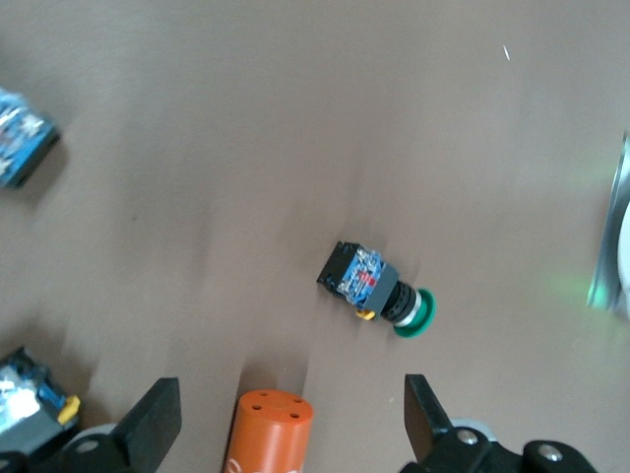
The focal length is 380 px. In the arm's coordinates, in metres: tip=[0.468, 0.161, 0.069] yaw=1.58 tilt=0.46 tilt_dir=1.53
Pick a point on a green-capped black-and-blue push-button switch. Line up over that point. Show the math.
Green-capped black-and-blue push-button switch: at (376, 288)
Where the gripper would land: (244, 330)
Gap right in the picture ≈ 0.080 m
Gap up in the picture ≈ 0.021 m
Picture right, in the arm's axes = (cos(yaw), sin(yaw)) = (cos(1.58), sin(1.58)) = (-0.009, 1.000)
Picture up, in the arm's axes = (-sin(yaw), cos(yaw)) = (-1.000, -0.009)
Move = gap right × picture right + gap up × picture up = 0.080 × (-0.009, 1.000) + 0.021 × (-1.000, -0.009) = (-0.022, 0.080) m
Goal = tip + move = (0.468, 0.161) + (-0.022, 0.080) = (0.446, 0.241) m
Length of the move = √((-0.022)² + 0.080²) = 0.083 m
Lined up to begin with (within 0.02 m)? 0.083 ≥ 0.02, so no
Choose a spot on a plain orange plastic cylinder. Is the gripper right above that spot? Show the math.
Plain orange plastic cylinder: at (268, 430)
Where the gripper would land: (244, 330)
Gap right in the picture ≈ 0.001 m
Gap up in the picture ≈ -0.046 m
Picture right, in the arm's axes = (cos(yaw), sin(yaw)) = (cos(1.58), sin(1.58)) = (-0.009, 1.000)
Picture up, in the arm's axes = (-sin(yaw), cos(yaw)) = (-1.000, -0.009)
Move = gap right × picture right + gap up × picture up = 0.001 × (-0.009, 1.000) + (-0.046) × (-1.000, -0.009) = (0.046, 0.001) m
Goal = tip + move = (0.468, 0.161) + (0.046, 0.001) = (0.514, 0.162) m
Length of the move = √(0.046² + 0.001²) = 0.046 m
Lined up (within 0.02 m)? 0.046 ≥ 0.02, so no
